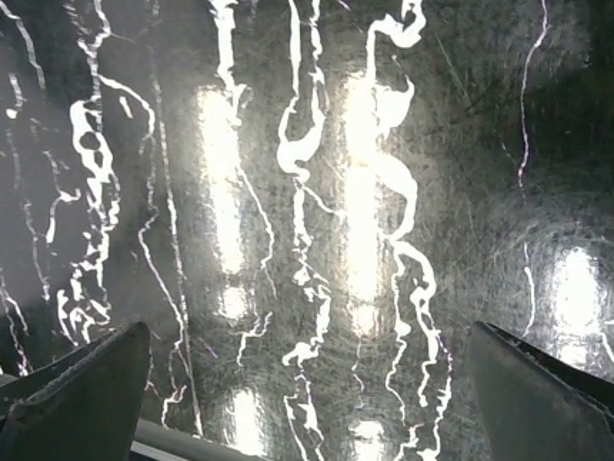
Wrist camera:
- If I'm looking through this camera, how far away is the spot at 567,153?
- 0.201 m
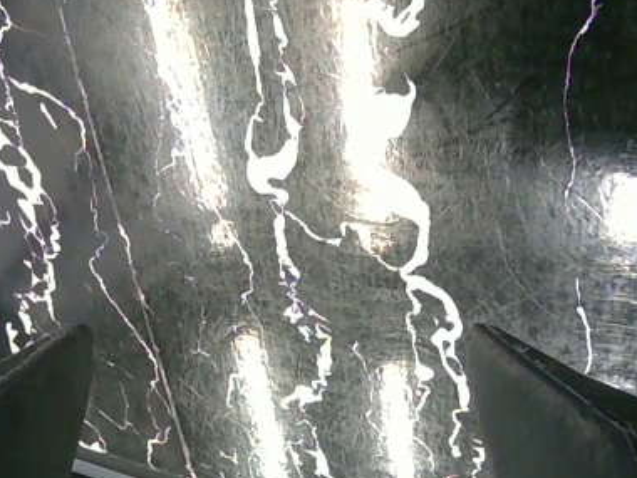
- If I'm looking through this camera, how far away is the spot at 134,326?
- 0.298 m
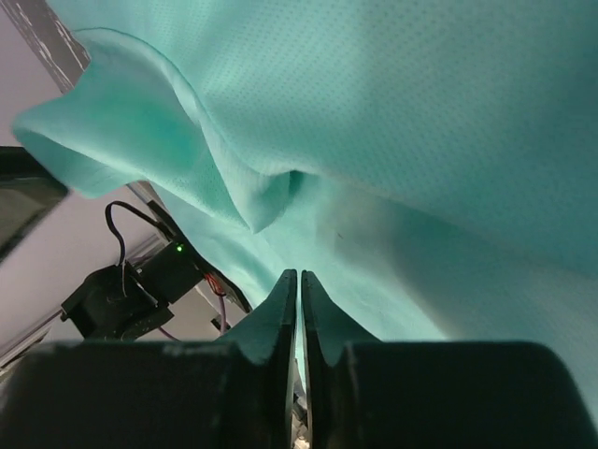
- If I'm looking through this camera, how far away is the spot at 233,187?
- 0.120 m
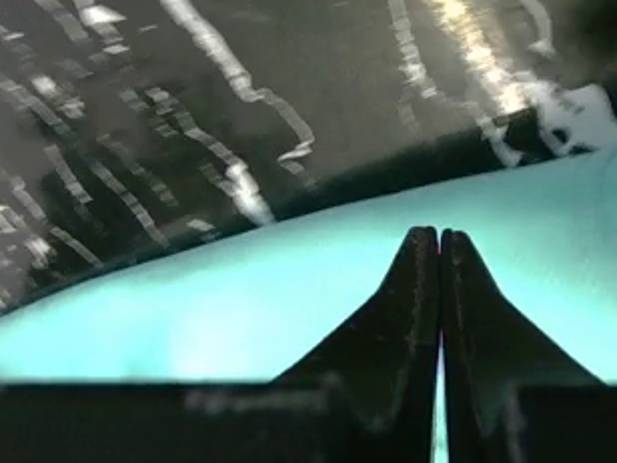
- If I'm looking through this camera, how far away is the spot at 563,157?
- 0.161 m
